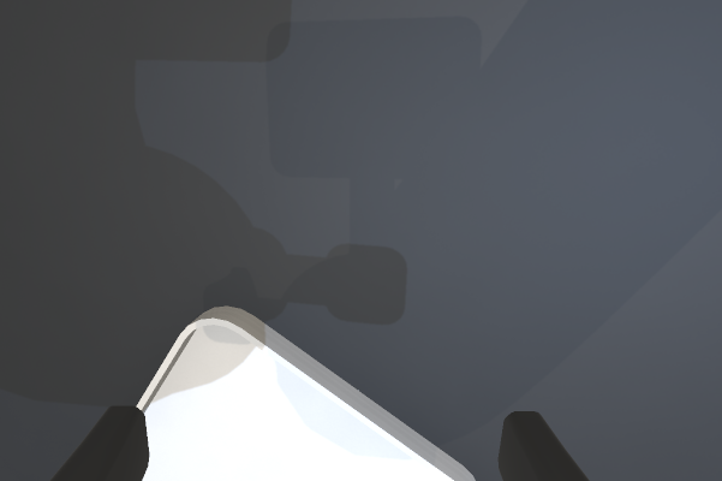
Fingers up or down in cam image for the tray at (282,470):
down
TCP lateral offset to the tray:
left by 1.9 centimetres
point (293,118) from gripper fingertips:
12.1 centimetres
